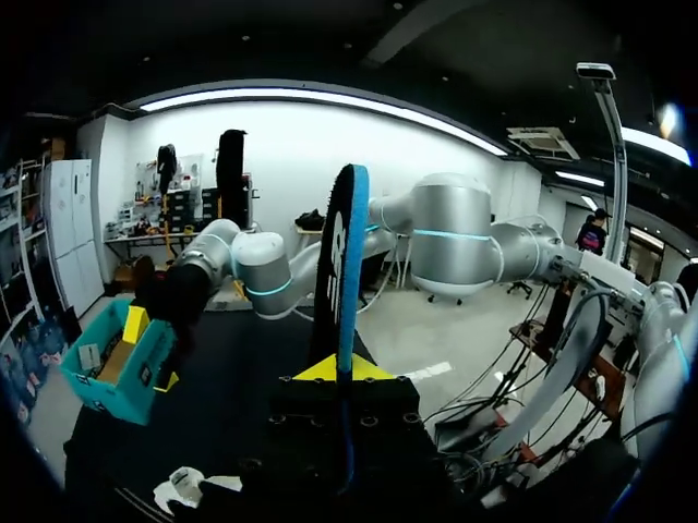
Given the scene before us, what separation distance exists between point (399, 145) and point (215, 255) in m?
3.497

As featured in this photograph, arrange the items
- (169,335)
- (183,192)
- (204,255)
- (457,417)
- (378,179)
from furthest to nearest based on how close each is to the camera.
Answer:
(378,179) > (183,192) > (457,417) > (169,335) > (204,255)

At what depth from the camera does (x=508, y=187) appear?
384.1cm

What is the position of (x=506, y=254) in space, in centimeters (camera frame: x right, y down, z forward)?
(27.5, -2.2, 32.7)

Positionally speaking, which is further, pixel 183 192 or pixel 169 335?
pixel 183 192

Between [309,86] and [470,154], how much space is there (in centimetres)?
310.1

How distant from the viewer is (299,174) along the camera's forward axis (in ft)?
9.442

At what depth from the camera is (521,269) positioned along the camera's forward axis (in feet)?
1.144

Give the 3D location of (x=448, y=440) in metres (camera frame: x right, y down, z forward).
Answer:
(0.470, 0.800, 0.760)

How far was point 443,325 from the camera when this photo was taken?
2316 millimetres

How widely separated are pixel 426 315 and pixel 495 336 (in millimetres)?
867

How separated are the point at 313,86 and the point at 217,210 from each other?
1948 mm

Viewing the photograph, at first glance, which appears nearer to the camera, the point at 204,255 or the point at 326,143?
the point at 204,255

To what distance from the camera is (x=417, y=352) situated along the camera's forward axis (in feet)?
6.200

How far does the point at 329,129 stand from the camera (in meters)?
2.788

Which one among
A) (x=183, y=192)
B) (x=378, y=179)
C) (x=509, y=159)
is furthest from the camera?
(x=509, y=159)

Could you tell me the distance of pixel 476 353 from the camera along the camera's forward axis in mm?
1830

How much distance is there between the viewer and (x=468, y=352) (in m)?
1.863

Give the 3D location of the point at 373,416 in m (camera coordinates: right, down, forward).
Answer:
(0.009, 0.053, 0.069)

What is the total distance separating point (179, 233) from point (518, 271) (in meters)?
3.002

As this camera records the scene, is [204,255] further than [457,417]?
No

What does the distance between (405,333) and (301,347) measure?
1.643 meters

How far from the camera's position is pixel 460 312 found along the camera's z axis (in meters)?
2.605
